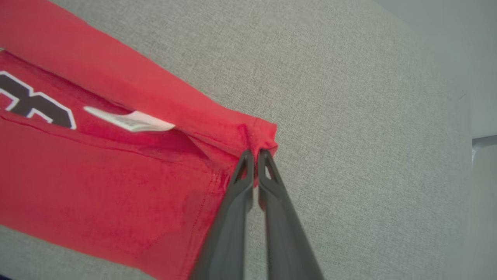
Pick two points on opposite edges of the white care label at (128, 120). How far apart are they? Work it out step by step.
Real size ≈ 6.0 cm
Edges: (99, 118), (174, 125)
Size in pixels = sqrt((174 - 99)^2 + (125 - 118)^2) = 75 px
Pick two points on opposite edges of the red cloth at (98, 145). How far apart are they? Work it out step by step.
Real size ≈ 16.1 cm
Edges: (47, 240), (146, 59)
Size in pixels = sqrt((146 - 47)^2 + (240 - 59)^2) = 206 px
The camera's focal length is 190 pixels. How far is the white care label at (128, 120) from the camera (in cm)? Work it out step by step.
Distance = focal length * real size / size in pixels = 190 * 6.0 / 75 = 15.2 cm
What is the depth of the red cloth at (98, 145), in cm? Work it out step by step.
Distance = focal length * real size / size in pixels = 190 * 16.1 / 206 = 14.8 cm
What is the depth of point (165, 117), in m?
0.155
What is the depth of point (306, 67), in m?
0.208
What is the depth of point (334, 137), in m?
0.201
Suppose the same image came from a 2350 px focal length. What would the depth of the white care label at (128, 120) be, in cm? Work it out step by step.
Distance = focal length * real size / size in pixels = 2350 * 6.0 / 75 = 188.0 cm
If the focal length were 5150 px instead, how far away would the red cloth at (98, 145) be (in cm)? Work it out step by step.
Distance = focal length * real size / size in pixels = 5150 * 16.1 / 206 = 402.5 cm
